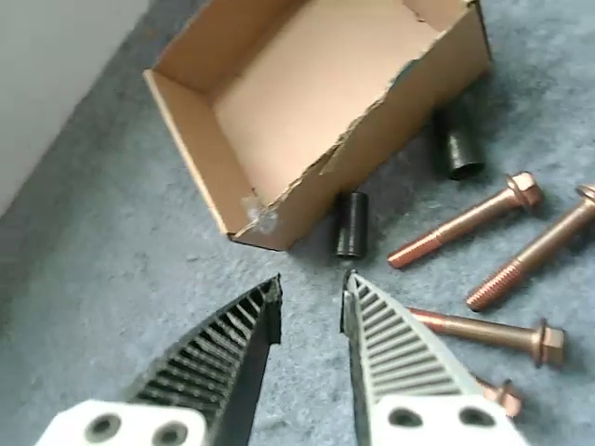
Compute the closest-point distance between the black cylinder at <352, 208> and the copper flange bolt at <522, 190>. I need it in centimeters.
1

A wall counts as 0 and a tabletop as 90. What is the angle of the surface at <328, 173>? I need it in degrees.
5

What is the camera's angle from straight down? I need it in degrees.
34

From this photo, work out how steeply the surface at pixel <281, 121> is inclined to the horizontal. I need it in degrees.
0

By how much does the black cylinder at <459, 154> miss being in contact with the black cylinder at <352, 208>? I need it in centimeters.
4

